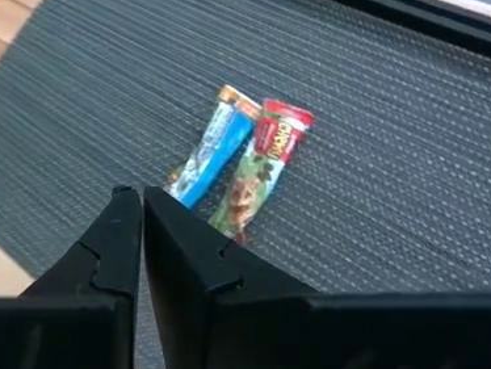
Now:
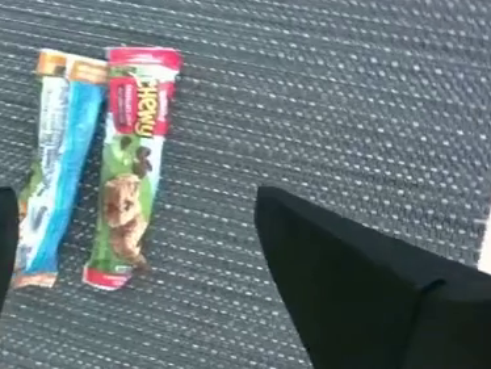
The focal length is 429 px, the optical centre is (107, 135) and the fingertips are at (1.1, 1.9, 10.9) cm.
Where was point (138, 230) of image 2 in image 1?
[248, 213]
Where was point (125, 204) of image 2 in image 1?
[245, 193]
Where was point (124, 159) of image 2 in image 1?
[253, 167]
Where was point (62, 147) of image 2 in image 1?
[217, 146]
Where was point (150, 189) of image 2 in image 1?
[264, 192]
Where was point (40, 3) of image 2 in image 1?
[229, 59]
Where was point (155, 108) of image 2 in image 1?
[285, 143]
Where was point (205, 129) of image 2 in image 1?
[314, 171]
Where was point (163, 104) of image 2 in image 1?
[291, 143]
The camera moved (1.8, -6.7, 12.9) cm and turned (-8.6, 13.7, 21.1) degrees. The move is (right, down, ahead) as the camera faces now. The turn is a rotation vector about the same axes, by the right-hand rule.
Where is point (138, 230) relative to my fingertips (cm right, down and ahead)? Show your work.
Match in image 1: (248, 213)
Lens distortion: small
With the camera's turn undone = (248, 213) rotated by (8.6, -13.7, -21.1) degrees = (148, 112)
Shift in y = 112 − 230 = -118 px
Pixels from centre = 112 − 135 = -23 px
Depth = (focal length × move down − pixels from centre × move ahead) ÷ shift = (429 × (-6.7) − (-23) × 12.9) ÷ (-118) = (-2874.3 − (-296.7)) ÷ (-118) = -2577.6 ÷ (-118) = 21.8 cm
Right of the camera = (x − centre x) × depth ÷ focal length = (138 − 107) × 21.8 ÷ 429 = 1.6 cm
Down from the camera = (y − centre y) × depth ÷ focal length = (230 − 135) × 21.8 ÷ 429 = 4.8 cm
Offset = (right, down, depth) − fingertips = (1.6, 4.8, 21.8) − (1.1, 1.9, 10.9) = (0.5, 2.9, 10.9) cm
Between the fingers? no
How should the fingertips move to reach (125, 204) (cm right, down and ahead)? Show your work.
Match in image 1: (245, 193)
Lens distortion: small
With the camera's turn undone = (245, 193) rotated by (8.6, -13.7, -21.1) degrees = (139, 96)
Shift in y = 96 − 204 = -108 px
Pixels from centre = 96 − 135 = -39 px
Depth = (focal length × move down − pixels from centre × move ahead) ÷ shift = (429 × (-6.7) − (-39) × 12.9) ÷ (-108) = (-2874.3 − (-503.1)) ÷ (-108) = -2371.2 ÷ (-108) = 22.0 cm
Right of the camera = (x − centre x) × depth ÷ focal length = (125 − 107) × 22.0 ÷ 429 = 0.9 cm
Down from the camera = (y − centre y) × depth ÷ focal length = (204 − 135) × 22.0 ÷ 429 = 3.5 cm
Offset = (right, down, depth) − fingertips = (0.9, 3.5, 22.0) − (1.1, 1.9, 10.9) = (-0.2, 1.6, 11.1) cm
Between the fingers? no
